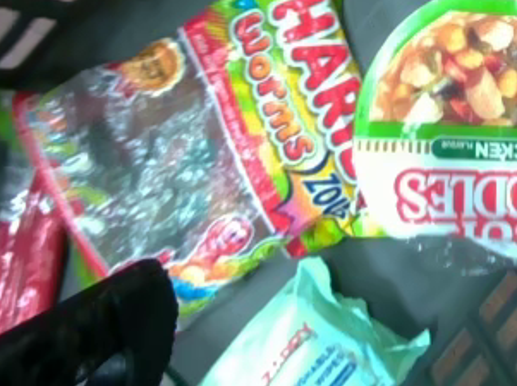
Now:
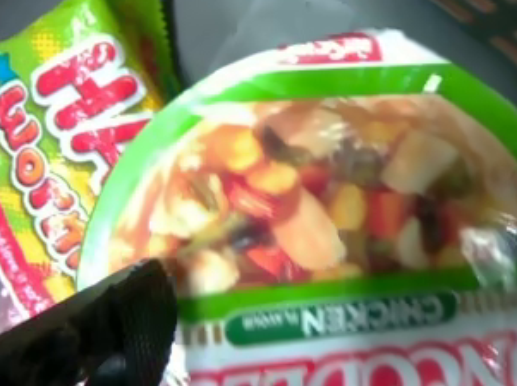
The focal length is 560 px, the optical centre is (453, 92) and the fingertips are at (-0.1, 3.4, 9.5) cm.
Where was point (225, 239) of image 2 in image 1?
[438, 91]
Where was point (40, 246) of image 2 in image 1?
[259, 122]
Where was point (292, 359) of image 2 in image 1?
[468, 170]
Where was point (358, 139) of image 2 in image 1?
out of view
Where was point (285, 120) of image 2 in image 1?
[481, 25]
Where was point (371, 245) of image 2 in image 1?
out of view
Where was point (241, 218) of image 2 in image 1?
[449, 80]
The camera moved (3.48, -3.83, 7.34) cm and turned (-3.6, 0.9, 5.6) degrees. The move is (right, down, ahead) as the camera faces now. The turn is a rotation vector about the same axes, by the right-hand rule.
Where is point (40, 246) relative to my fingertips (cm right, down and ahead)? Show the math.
Same point in image 1: (259, 122)
Lens distortion: small
Without the rotation = (259, 122) rotated by (3.6, -0.9, -5.6) degrees = (252, 106)
Shift in x = 252 − 40 = 212 px
Pixels from centre = 252 − 453 = -201 px
Depth = (focal length × move right − pixels from centre × move ahead) ÷ shift = (560 × 3.48 − (-201) × 7.34) ÷ 212 = (1948.8 − (-1475.34)) ÷ 212 = 3424.14 ÷ 212 = 16.2 cm
Right of the camera ≈ -12.1 cm
Down from the camera ≈ 4.5 cm
From the fingertips = (right, down, depth) − fingertips = (-12.1, 4.5, 16.2) − (-0.1, 3.4, 9.5) = (-12.0, 1.1, 6.7) cm
Is that point where the fingertips would close? no
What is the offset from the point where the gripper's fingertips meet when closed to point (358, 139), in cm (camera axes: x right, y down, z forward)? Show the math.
Same point in image 1: out of view, so can't triangulate
Depth by eye ≈ 9.9 cm
Right of the camera = (x − centre x) × depth ÷ focal length = (358 − 453) × 9.9 ÷ 560 = -1.7 cm
Down from the camera = (y − centre y) × depth ÷ focal length = (139 − 92) × 9.9 ÷ 560 = 0.8 cm
From the fingertips = (right, down, depth) − fingertips = (-1.7, 0.8, 9.9) − (-0.1, 3.4, 9.5) = (-1.6, -2.6, 0.4) cm
Is that point where the fingertips would close? no
